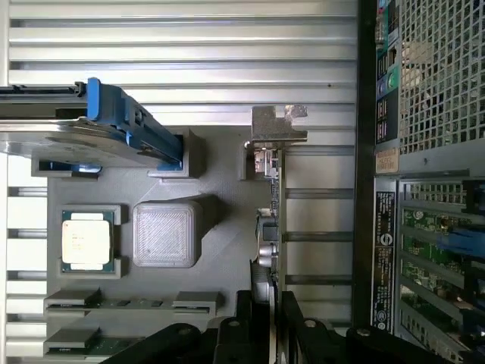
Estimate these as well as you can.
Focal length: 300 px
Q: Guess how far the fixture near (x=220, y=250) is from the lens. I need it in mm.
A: I'd estimate 266 mm.
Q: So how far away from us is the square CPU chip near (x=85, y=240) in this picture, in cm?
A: Roughly 25.3 cm.
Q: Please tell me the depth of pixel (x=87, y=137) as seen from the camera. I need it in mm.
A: Depth: 134 mm.
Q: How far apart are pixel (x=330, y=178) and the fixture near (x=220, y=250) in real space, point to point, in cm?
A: roughly 11.9 cm
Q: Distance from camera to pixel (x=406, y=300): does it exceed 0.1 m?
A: Yep
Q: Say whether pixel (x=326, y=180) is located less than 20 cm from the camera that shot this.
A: Nope
